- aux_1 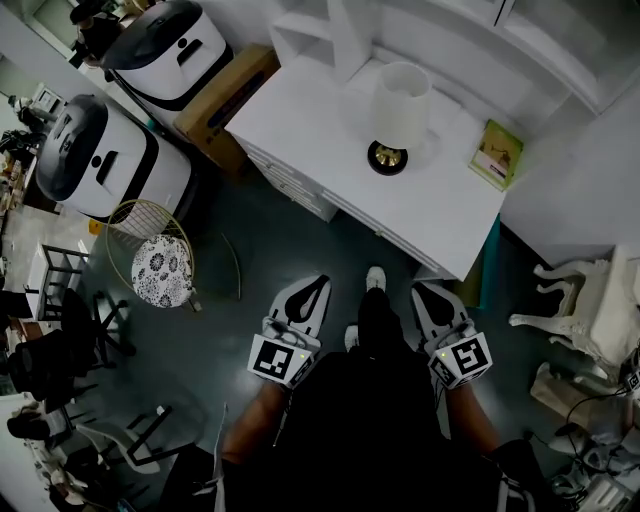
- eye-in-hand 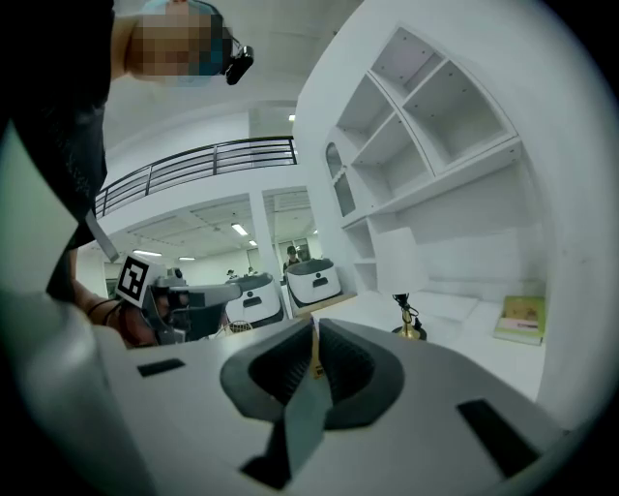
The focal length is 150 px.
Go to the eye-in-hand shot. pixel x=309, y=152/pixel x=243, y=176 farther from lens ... pixel x=243, y=176
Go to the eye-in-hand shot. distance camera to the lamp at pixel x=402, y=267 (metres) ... 0.35
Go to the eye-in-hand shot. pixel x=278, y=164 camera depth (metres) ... 2.61
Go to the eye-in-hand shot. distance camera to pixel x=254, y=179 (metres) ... 2.27
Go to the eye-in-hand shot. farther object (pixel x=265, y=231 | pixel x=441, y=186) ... pixel x=265, y=231
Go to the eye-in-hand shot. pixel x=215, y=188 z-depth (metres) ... 2.11
